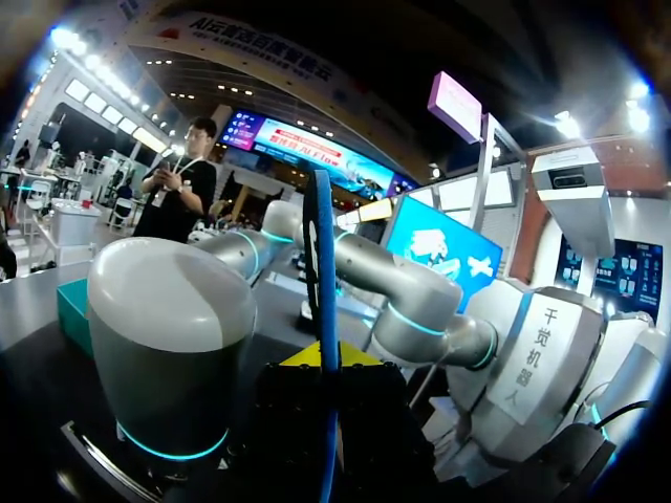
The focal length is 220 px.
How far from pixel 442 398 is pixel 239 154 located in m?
7.74

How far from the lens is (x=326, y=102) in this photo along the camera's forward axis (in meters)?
4.37

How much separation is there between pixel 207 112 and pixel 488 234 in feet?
26.98

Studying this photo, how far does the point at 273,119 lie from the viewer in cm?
596.1

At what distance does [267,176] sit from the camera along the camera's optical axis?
6607 mm

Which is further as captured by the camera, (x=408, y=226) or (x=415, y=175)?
(x=415, y=175)

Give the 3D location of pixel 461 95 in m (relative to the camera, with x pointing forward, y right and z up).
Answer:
(1.543, 1.316, 1.655)

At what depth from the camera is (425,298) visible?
334 millimetres

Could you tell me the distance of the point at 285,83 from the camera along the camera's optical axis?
4010mm

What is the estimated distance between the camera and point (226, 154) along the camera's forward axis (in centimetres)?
623.4

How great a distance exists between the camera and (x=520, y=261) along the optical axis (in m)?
1.84

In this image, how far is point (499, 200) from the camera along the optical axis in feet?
7.57

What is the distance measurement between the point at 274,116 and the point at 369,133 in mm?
3399

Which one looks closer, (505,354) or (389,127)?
(505,354)

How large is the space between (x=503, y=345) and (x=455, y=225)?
54.58 inches

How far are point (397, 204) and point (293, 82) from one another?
4752 mm

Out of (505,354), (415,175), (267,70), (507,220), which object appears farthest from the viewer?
(415,175)

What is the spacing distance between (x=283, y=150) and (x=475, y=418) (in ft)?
23.73

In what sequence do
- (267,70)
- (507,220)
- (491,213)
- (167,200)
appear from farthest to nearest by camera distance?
(267,70) → (491,213) → (507,220) → (167,200)

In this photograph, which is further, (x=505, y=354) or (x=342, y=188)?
(x=342, y=188)

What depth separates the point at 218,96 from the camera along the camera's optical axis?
5.09 m

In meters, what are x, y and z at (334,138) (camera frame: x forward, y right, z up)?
(6.200, 0.036, 3.652)

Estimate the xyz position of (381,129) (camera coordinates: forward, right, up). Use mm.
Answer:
(4856, 1192, 3211)
